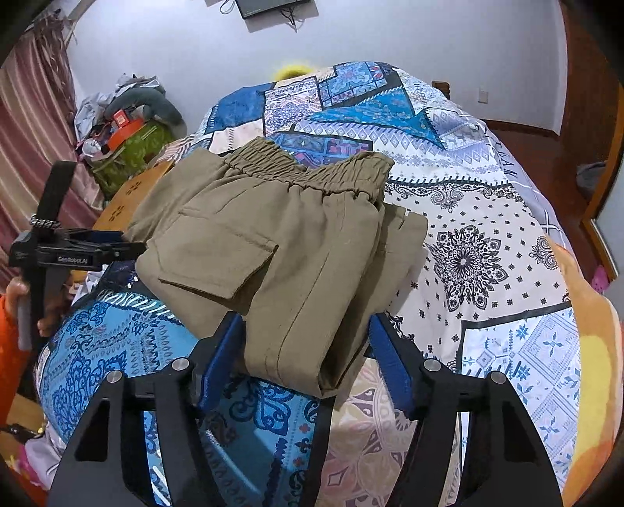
Operator: From this vantage point, how far off is the patterned bedspread at column 488, row 273 in centimetres?
Robot: Around 19.7 cm.
Operator: Judging from the image, how far is the patterned bedspread at column 488, row 273 from the spot at column 287, row 405 in centimetres?
Robot: Somewhere around 22.7 cm.
Operator: how far away is the spot at column 438, row 247 from the camera in this shot
Report lengths in centimetres.
Robot: Somewhere near 24.8 cm.
Operator: Estimate the distance from the camera to the spot at column 319, row 316. Report lengths in centimetres.
Robot: It's about 10.9 cm away.
Operator: Camera-to-spot at column 445, row 90 range in centimetres?
Robot: Maybe 63.9 cm.
Operator: In this picture, how far from the camera is the spot at column 321, row 330 in centimetres?
Robot: 10.4 cm.
Operator: Work out how far the spot at column 395, row 264 is from the camera's viewpoint. Report lengths in centimetres.
Robot: Looks like 14.3 cm.
